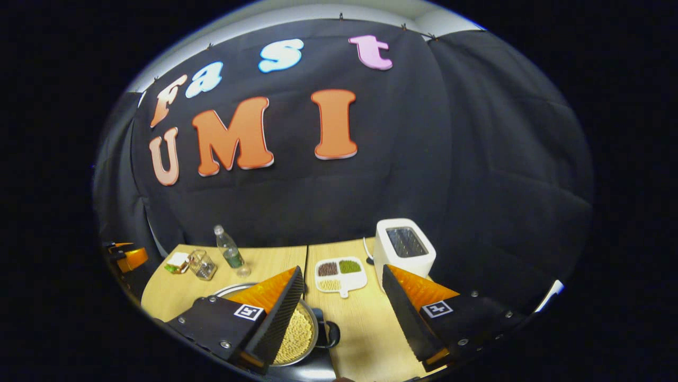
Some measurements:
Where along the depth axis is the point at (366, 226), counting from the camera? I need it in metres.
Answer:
~0.681 metres
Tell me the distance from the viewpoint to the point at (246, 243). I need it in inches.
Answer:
~25.1 inches
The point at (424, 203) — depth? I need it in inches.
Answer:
~26.8 inches
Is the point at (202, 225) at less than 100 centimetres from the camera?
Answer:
Yes
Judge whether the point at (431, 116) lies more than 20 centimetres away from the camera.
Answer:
Yes
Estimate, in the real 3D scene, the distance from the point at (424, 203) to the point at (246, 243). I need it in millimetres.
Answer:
~807 millimetres
